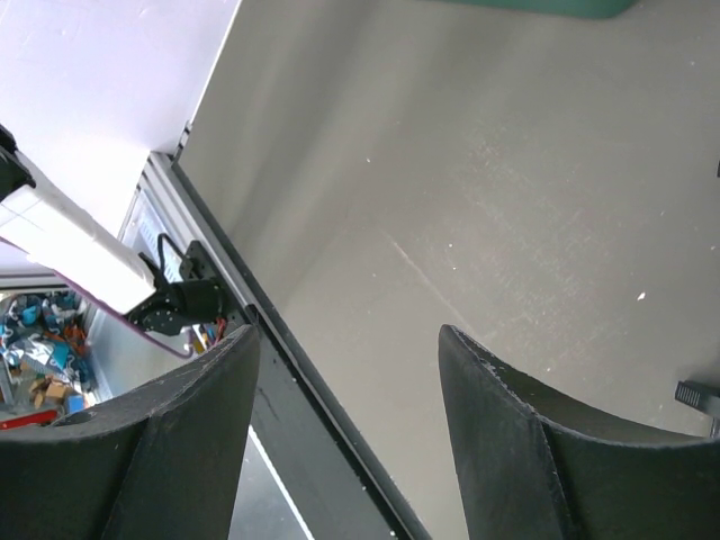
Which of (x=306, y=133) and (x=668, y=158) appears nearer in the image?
(x=668, y=158)

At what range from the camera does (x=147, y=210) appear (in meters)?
0.77

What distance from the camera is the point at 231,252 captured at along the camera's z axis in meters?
0.62

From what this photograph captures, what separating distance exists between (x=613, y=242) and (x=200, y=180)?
1.840ft

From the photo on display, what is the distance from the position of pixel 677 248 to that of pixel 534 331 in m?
0.12

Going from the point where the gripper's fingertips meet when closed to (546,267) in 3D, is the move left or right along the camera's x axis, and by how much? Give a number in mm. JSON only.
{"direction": "right", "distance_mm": 154}

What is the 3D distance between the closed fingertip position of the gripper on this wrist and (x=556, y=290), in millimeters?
257

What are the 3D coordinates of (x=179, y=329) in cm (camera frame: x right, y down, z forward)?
(-23.5, 7.2, 57.2)

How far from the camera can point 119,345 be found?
2.826 feet

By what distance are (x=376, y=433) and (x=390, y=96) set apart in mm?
352

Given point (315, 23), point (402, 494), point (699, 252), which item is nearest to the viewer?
point (699, 252)

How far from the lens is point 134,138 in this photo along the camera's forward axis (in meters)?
0.73

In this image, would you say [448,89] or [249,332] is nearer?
[249,332]

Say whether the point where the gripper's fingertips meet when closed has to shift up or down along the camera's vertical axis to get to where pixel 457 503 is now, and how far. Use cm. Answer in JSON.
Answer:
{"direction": "down", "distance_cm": 19.8}

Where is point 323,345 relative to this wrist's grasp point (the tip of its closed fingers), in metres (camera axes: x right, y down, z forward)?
(-0.039, 0.064, 0.367)

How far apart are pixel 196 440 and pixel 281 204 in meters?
0.48

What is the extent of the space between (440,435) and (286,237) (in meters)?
0.29

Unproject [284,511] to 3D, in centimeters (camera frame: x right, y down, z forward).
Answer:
(-9.9, 30.9, 56.9)

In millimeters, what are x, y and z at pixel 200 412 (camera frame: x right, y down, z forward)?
(-32, 28, 89)

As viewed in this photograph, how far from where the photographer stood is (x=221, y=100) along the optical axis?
624 millimetres

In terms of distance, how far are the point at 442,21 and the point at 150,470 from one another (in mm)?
436

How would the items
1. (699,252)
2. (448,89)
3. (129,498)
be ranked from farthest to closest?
(448,89)
(699,252)
(129,498)

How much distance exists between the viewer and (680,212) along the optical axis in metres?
0.30

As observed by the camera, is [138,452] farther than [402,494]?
No

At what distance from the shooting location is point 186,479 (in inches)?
3.25

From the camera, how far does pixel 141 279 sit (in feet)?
1.61

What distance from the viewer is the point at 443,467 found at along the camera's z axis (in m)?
0.42
